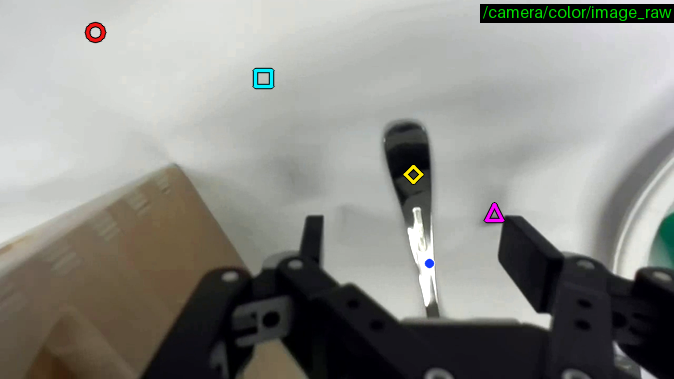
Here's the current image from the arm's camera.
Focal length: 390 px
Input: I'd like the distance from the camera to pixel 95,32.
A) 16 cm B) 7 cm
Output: A
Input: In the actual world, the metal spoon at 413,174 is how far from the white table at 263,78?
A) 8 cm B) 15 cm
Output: A
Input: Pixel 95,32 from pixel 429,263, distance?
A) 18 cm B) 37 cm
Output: A
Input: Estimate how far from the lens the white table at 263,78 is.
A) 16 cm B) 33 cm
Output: A
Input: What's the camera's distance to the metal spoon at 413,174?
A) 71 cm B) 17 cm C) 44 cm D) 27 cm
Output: B
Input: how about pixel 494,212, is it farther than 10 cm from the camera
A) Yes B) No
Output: A
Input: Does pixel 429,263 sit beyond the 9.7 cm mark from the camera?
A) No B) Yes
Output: B
